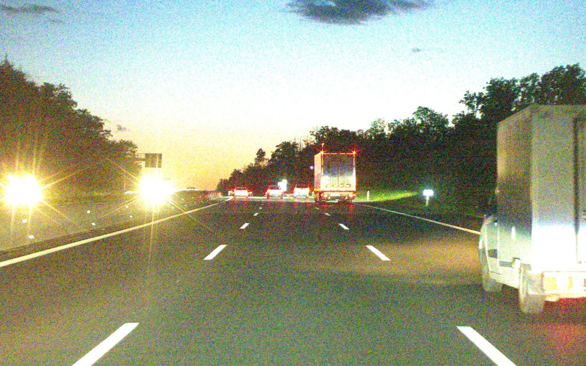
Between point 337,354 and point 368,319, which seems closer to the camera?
point 337,354

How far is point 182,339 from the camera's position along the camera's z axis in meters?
12.9

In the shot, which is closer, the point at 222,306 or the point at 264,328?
the point at 264,328

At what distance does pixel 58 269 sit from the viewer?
2253 cm

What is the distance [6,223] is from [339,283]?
41.1 ft

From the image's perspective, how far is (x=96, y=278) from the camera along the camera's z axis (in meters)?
20.6

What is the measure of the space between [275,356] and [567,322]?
386 centimetres

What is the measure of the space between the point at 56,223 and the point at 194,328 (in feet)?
74.8

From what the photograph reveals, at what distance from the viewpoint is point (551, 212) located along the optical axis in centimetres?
1401

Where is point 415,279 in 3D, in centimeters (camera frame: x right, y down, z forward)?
(187, 147, 2058)

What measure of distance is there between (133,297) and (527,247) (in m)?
5.12

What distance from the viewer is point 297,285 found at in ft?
63.3

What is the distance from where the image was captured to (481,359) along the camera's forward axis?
11.5m

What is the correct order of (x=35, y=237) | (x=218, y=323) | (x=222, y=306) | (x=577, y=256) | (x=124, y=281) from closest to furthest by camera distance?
(x=577, y=256)
(x=218, y=323)
(x=222, y=306)
(x=124, y=281)
(x=35, y=237)

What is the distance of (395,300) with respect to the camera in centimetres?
1704

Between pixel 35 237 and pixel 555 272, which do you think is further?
pixel 35 237

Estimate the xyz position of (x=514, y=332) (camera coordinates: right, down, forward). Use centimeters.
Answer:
(222, 149, 1346)

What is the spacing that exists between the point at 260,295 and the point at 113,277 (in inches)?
159

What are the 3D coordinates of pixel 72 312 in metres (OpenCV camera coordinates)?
(-2.51, 1.47, 15.37)

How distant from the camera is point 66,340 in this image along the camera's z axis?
502 inches

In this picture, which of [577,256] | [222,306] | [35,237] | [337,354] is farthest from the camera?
[35,237]

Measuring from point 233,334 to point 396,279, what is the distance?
769 cm

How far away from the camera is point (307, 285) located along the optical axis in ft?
63.4
